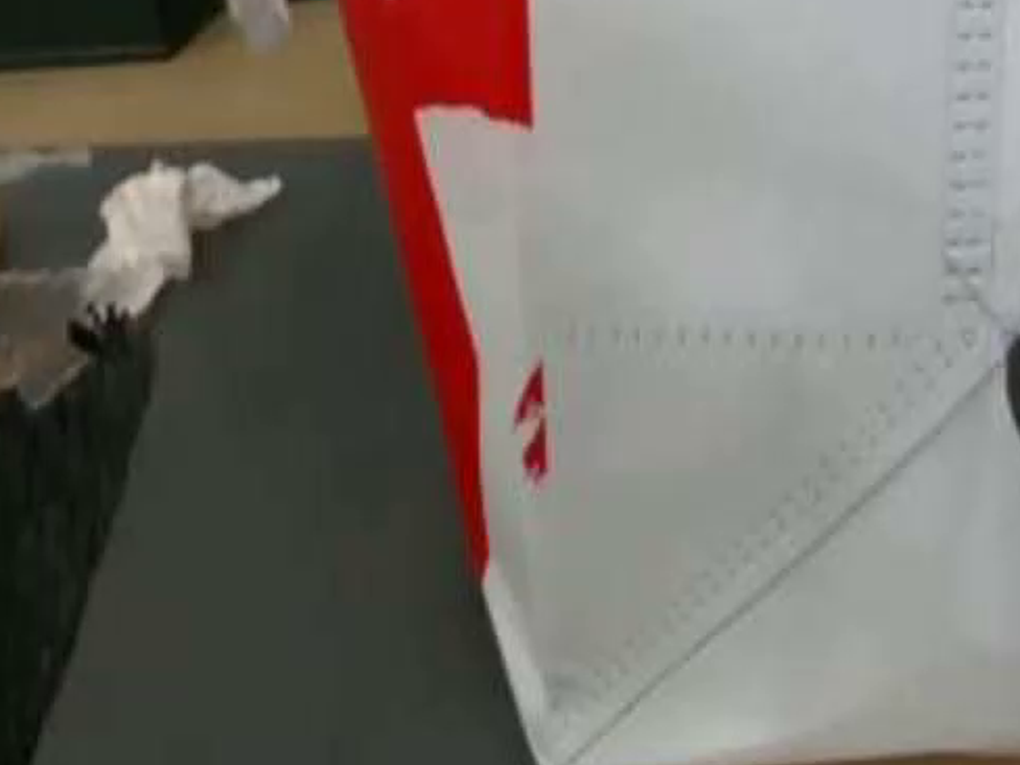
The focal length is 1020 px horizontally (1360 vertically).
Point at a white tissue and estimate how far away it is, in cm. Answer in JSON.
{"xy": [151, 212], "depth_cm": 47.9}
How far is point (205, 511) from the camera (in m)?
0.36
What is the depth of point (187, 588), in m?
0.33
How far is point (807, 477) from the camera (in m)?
0.23
